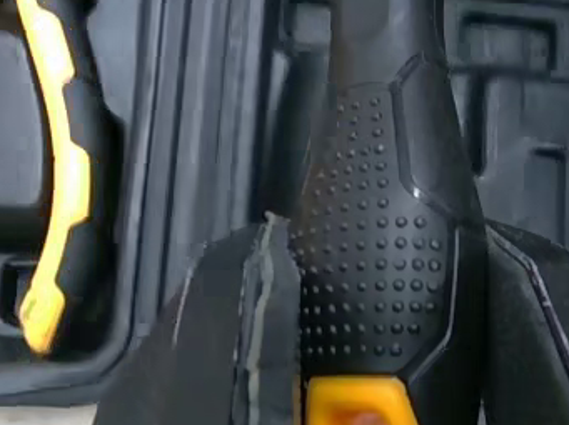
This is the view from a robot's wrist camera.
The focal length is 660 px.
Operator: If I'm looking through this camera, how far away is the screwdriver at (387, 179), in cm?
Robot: I'd estimate 8.0 centimetres.
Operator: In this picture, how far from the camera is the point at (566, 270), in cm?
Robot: It's about 7.0 centimetres away.
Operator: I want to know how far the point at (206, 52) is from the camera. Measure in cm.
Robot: Its depth is about 13.5 centimetres.
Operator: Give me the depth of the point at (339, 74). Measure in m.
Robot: I'd estimate 0.091 metres.
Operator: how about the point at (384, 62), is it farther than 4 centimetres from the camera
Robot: yes
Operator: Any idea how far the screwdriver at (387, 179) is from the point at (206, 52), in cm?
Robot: Best guess: 6.7 centimetres.
